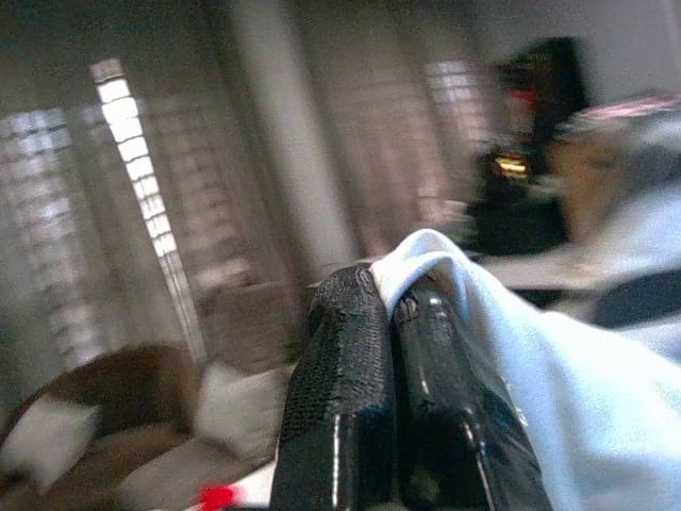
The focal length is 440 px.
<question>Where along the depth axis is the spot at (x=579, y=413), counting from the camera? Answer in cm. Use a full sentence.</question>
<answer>The depth of the spot at (x=579, y=413) is 9.5 cm.</answer>
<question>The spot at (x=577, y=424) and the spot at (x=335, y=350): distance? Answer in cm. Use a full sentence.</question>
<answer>Measured point to point, the spot at (x=577, y=424) and the spot at (x=335, y=350) are 6.6 cm apart.</answer>
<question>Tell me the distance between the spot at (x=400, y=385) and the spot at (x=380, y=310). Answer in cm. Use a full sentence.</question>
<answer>A string stretched from the spot at (x=400, y=385) to the spot at (x=380, y=310) would measure 1.4 cm.</answer>
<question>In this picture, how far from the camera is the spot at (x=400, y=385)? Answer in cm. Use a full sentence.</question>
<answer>Along the camera's viewing axis, the spot at (x=400, y=385) is 6.4 cm out.</answer>
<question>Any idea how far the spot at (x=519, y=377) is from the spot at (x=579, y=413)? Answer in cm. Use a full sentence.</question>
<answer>As the crow flies, the spot at (x=519, y=377) to the spot at (x=579, y=413) is 1.7 cm.</answer>
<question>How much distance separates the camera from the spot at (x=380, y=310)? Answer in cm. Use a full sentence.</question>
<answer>The spot at (x=380, y=310) appears at a camera distance of 7.4 cm.</answer>
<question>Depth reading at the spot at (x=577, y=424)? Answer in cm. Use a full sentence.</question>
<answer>The estimated depth of the spot at (x=577, y=424) from the camera is 9.5 cm.</answer>
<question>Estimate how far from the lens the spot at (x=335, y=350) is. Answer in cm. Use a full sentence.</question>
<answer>Seen from the camera, the spot at (x=335, y=350) lies at a depth of 6.3 cm.</answer>
